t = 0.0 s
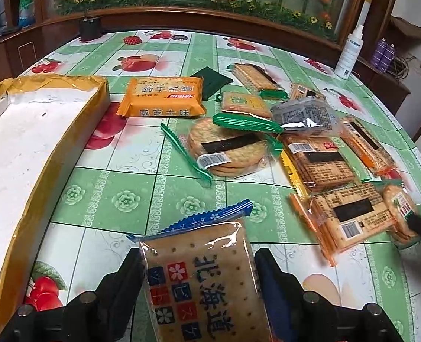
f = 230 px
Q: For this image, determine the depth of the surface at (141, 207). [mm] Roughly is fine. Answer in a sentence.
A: The range from the camera to the surface at (141, 207) is 169 millimeters.
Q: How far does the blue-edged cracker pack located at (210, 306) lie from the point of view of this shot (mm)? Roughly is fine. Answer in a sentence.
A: The range from the camera to the blue-edged cracker pack located at (210, 306) is 92 millimeters.
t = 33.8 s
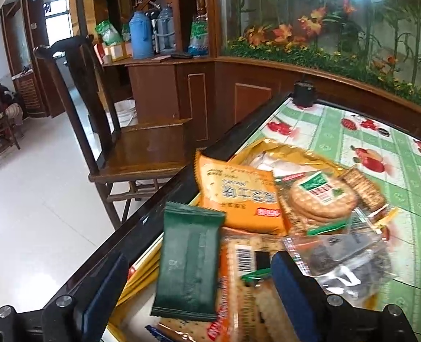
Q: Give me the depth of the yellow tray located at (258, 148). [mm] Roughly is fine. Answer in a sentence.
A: Relative to the camera, the yellow tray located at (258, 148) sits at a depth of 298 millimeters.
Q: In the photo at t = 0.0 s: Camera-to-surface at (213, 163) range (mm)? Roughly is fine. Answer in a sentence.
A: From where the picture was taken, the surface at (213, 163) is about 186 millimeters away.
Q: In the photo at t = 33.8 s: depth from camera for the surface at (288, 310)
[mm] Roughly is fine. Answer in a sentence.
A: The camera is separated from the surface at (288, 310) by 81 millimeters.
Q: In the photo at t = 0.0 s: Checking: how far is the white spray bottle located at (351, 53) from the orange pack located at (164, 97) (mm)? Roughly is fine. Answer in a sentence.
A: The distance separating the white spray bottle located at (351, 53) and the orange pack located at (164, 97) is roughly 532 millimeters.
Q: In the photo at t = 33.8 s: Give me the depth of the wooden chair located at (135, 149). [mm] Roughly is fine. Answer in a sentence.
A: From the lens, the wooden chair located at (135, 149) is about 897 millimeters away.
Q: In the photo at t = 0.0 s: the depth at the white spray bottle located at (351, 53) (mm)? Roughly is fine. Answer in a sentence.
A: From where the picture was taken, the white spray bottle located at (351, 53) is about 465 millimeters away.
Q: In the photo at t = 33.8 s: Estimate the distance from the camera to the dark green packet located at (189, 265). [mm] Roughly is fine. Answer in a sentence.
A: In camera coordinates, the dark green packet located at (189, 265) has a depth of 160 millimeters.
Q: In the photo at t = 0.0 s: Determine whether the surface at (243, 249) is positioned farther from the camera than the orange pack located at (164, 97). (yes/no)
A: No
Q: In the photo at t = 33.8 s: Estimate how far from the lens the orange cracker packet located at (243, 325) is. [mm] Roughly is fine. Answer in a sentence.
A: The orange cracker packet located at (243, 325) sits 127 millimeters from the camera.
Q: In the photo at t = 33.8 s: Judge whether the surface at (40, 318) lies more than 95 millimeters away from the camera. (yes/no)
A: No
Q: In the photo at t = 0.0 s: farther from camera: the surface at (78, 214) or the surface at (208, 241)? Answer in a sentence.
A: Depth comparison of the surface at (78, 214) and the surface at (208, 241): the farther is the surface at (78, 214).
